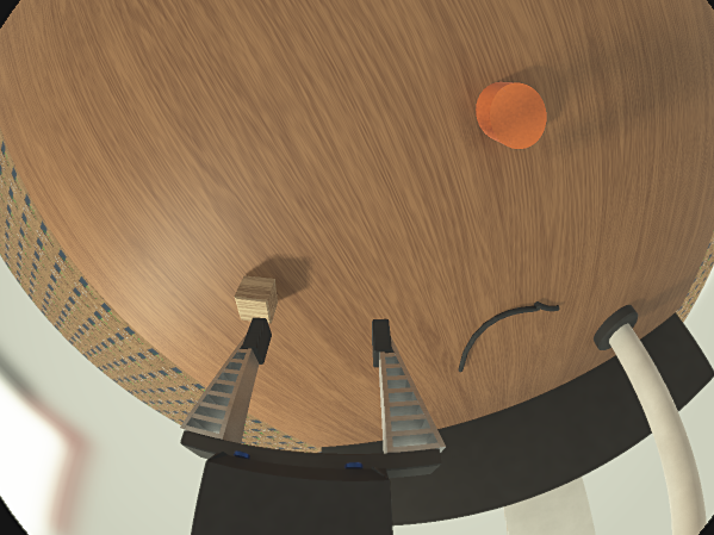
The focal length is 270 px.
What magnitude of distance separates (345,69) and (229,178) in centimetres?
10.4

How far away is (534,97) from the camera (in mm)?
110

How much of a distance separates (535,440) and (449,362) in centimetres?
34.3

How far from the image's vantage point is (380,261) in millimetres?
209

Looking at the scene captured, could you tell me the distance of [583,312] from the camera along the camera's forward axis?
10.22 inches

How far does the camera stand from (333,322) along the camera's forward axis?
0.830 ft

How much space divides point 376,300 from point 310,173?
12.4 cm

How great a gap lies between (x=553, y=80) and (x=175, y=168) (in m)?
0.275

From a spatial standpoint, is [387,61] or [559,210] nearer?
[387,61]

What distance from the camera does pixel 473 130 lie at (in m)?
0.145

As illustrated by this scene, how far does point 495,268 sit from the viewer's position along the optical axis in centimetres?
21.4

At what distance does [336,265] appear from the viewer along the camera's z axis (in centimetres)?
21.1

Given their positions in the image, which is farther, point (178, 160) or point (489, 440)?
point (489, 440)

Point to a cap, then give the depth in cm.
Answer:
(511, 113), 11.8 cm

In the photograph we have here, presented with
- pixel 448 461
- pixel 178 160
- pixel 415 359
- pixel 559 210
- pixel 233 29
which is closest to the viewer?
pixel 233 29

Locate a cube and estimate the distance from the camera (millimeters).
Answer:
(256, 298), 198 millimeters

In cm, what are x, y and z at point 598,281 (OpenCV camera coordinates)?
(28.6, 1.9, 22.7)

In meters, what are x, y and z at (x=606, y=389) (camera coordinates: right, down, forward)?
(0.527, 0.264, 0.353)

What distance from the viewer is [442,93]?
13.2 centimetres
